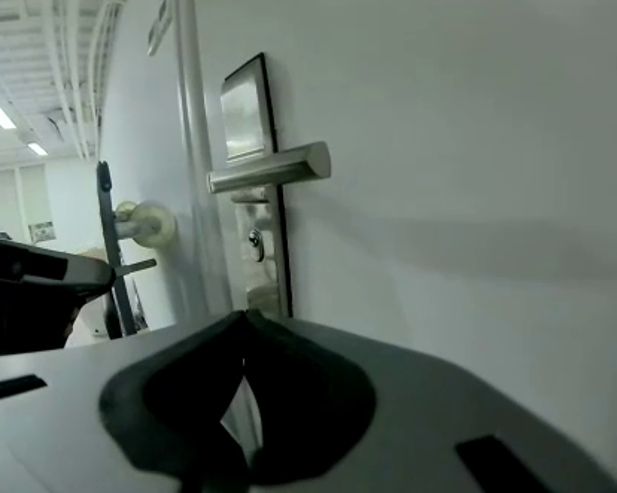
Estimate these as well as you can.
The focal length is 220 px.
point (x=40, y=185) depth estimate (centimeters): 242.8
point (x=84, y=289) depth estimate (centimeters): 12.2
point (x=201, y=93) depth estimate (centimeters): 25.9
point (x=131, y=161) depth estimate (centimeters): 73.2
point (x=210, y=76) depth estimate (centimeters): 22.4
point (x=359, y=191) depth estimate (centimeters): 17.3
